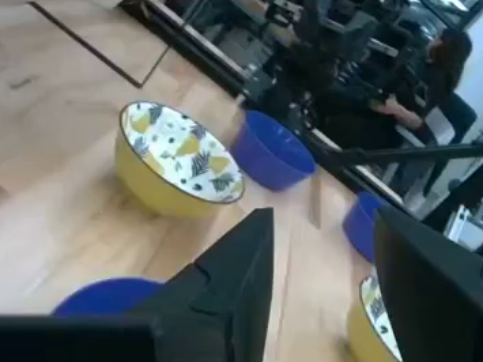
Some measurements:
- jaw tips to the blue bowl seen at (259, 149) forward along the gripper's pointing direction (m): 0.410
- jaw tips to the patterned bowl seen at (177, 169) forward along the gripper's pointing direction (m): 0.288
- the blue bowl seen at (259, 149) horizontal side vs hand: left
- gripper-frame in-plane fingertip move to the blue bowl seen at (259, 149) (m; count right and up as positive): [-0.046, -0.123]
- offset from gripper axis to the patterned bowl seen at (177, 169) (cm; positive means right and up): [-11.5, -10.1]
